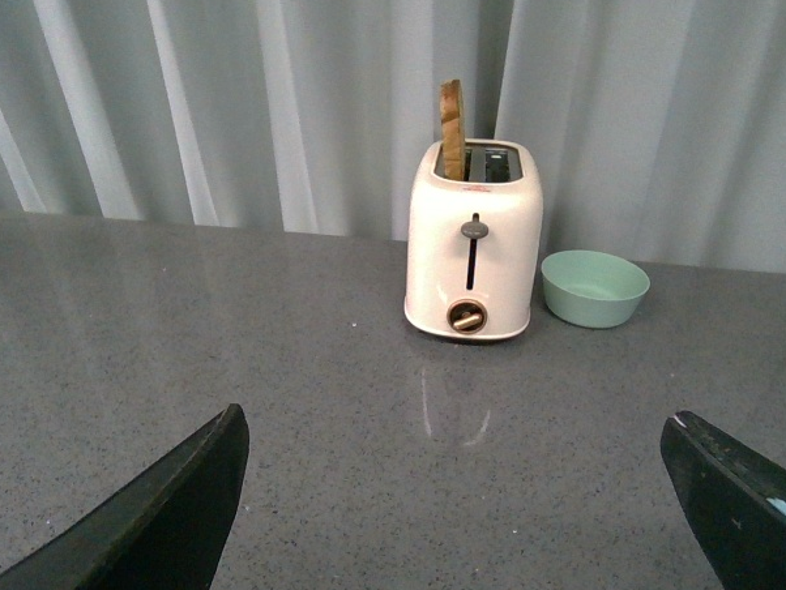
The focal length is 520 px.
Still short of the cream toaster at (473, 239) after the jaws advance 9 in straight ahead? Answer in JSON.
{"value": true}
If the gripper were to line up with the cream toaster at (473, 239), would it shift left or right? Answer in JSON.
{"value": "right"}
